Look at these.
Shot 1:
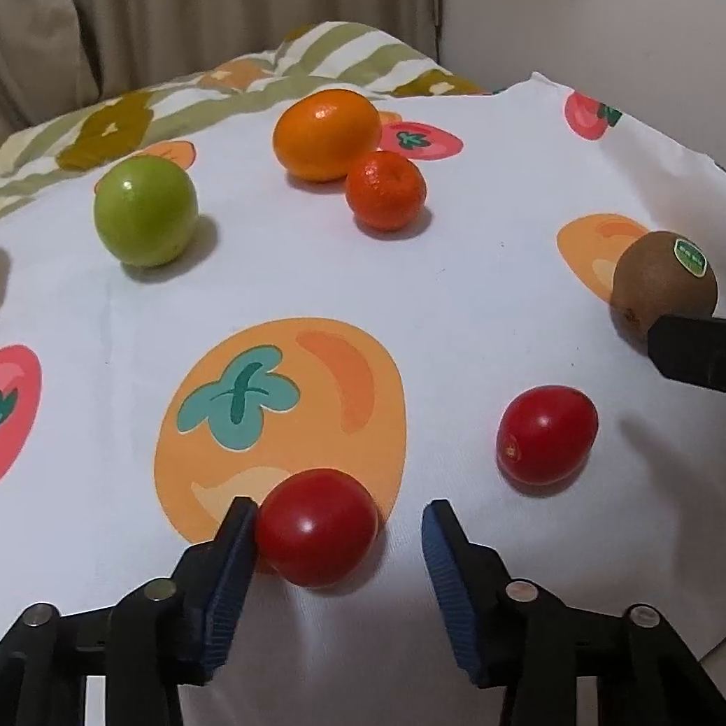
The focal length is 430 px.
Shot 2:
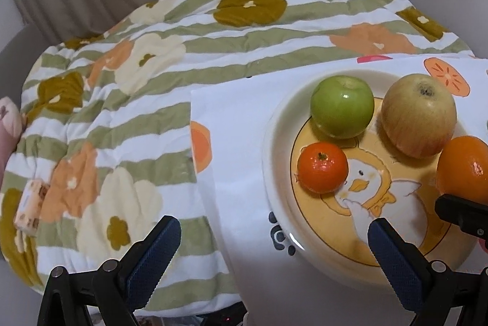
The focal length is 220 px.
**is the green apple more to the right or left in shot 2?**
right

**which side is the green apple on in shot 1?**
left

